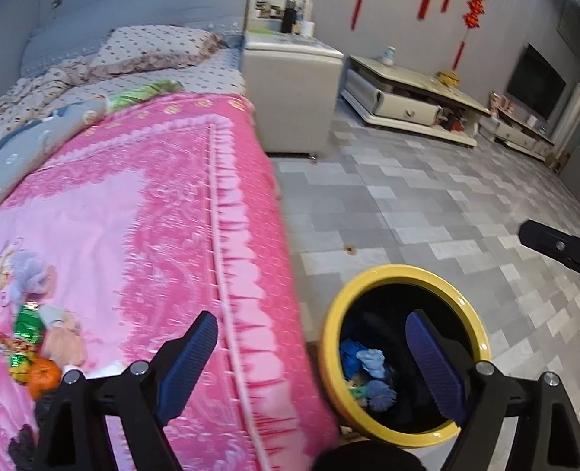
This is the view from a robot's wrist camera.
front-most of the pink bed at (148,228), the yellow-rimmed bin at (403,271): the pink bed
the spot at (502,312) camera depth: 86.9 centimeters
extra depth of the spot at (358,190) over the spot at (408,255): 25.4 centimeters
camera range to the spot at (501,49): 177.3 centimeters
est. distance the yellow-rimmed bin at (403,271) to the spot at (121,354): 39.3 centimeters
range delta the spot at (373,141) minus the spot at (121,354): 150.4 centimeters
sensor-to-spot at (434,299) distance: 38.2 centimeters
